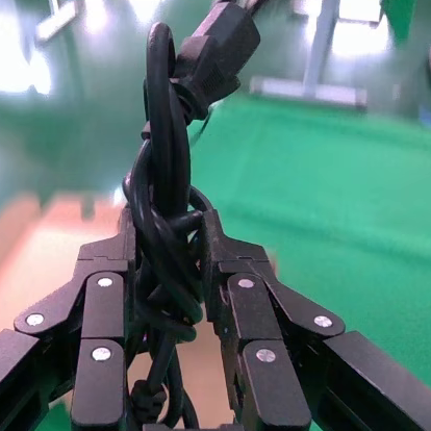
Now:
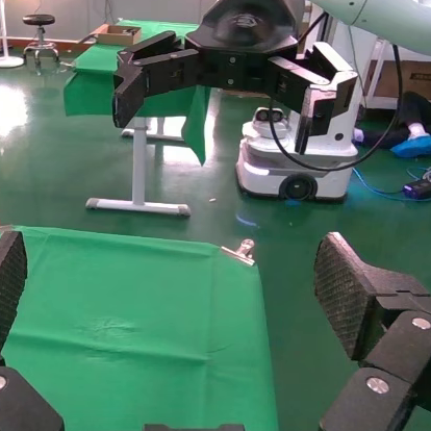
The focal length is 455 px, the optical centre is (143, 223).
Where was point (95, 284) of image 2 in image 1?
[328, 167]
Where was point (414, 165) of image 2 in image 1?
out of view
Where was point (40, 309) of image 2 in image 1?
[271, 188]
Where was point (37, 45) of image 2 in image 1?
out of view
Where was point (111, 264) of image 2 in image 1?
[344, 147]
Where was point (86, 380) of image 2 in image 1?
[337, 267]
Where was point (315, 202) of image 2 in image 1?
out of view
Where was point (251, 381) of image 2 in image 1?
out of view
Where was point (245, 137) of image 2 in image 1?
out of view
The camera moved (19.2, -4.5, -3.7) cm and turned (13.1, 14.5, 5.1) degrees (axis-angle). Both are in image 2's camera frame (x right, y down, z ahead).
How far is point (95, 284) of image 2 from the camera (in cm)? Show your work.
In image 1: (328, 167)
Lens distortion: small
With the camera's turn undone = (328, 167) rotated by (-13.1, -14.5, -5.1) degrees = (202, 262)
Parallax in x = 202 - 95 = 107 px
Pixels from centre = 202 - 143 = 59 px
Depth = (focal length · move right - pixels from centre · move ahead) / parallax = (455 · 19.2 - 59 · (-3.7)) / 107 = (8736 - (-218.3)) / 107 = 8954.3 / 107 = 83.7 cm
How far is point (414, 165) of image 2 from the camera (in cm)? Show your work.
In image 1: out of view, so can't triangulate
Estimated depth ≈ 287.5 cm
